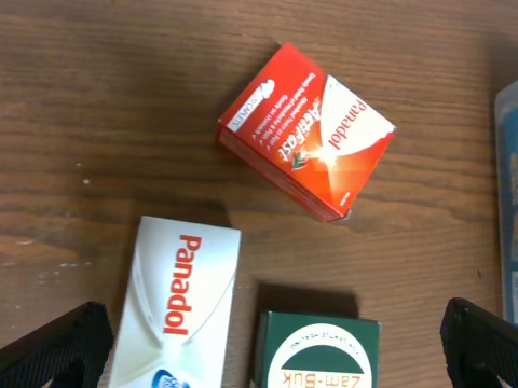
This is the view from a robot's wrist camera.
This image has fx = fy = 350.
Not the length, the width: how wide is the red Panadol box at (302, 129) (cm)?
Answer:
~9 centimetres
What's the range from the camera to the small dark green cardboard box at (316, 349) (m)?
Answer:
~0.18 metres
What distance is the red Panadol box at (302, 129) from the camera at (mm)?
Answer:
~198 millimetres
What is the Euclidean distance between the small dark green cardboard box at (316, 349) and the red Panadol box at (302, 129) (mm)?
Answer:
~118 millimetres
